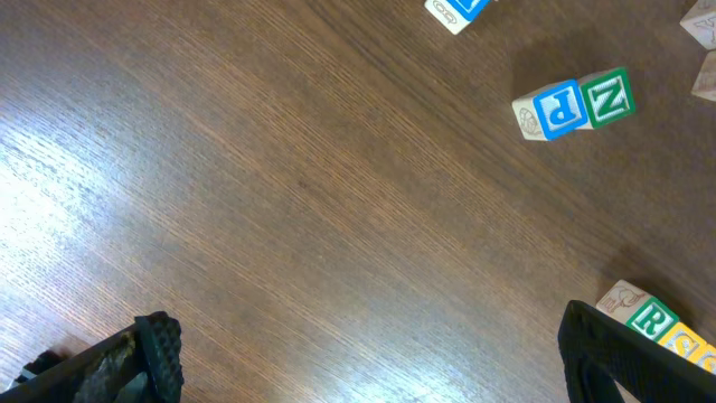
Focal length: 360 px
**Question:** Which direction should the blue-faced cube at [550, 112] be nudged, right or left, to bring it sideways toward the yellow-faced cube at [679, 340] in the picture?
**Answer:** right

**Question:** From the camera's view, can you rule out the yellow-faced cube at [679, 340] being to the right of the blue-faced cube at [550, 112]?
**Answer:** no

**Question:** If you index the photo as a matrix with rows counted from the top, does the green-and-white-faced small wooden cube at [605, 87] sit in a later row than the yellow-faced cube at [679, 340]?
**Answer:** no

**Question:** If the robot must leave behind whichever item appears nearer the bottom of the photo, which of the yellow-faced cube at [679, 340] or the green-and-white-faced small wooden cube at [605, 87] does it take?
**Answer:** the green-and-white-faced small wooden cube

